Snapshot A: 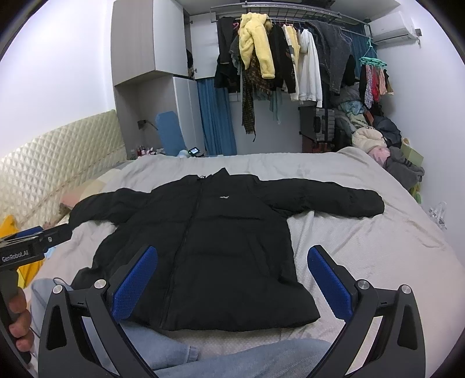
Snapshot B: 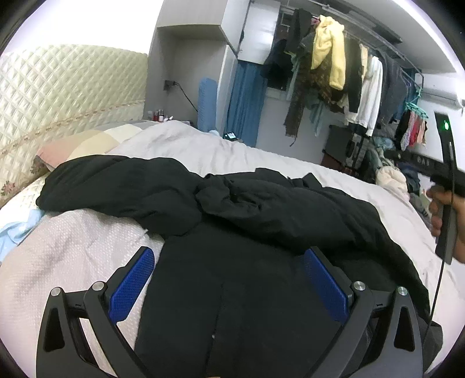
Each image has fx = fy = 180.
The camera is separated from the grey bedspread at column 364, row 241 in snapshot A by 402 mm.
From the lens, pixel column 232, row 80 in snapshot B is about 1680 mm away.
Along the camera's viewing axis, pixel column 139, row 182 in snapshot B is 308 mm out.
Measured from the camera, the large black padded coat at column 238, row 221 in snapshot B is 301 mm away.
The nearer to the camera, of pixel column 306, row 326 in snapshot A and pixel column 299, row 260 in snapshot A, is pixel column 306, row 326 in snapshot A.
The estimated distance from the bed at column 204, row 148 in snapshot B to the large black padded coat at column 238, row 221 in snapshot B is 533 mm.
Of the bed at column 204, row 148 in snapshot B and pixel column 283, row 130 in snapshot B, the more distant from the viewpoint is pixel column 283, row 130 in snapshot B.
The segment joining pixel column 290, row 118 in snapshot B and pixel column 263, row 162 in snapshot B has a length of 867 mm.
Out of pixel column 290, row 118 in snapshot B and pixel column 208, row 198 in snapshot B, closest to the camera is pixel column 208, row 198 in snapshot B.
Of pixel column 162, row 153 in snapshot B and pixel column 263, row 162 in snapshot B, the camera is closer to pixel column 162, row 153 in snapshot B.
